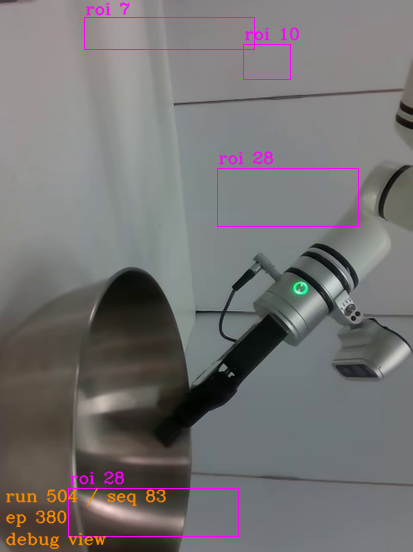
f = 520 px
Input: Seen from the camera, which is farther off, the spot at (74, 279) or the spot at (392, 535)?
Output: The spot at (392, 535).
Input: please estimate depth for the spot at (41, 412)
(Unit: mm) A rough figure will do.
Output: 269 mm.
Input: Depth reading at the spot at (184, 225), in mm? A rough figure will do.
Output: 963 mm.
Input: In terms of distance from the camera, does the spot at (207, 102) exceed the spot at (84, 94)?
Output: Yes.
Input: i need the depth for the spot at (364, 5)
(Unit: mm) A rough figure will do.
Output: 760 mm.
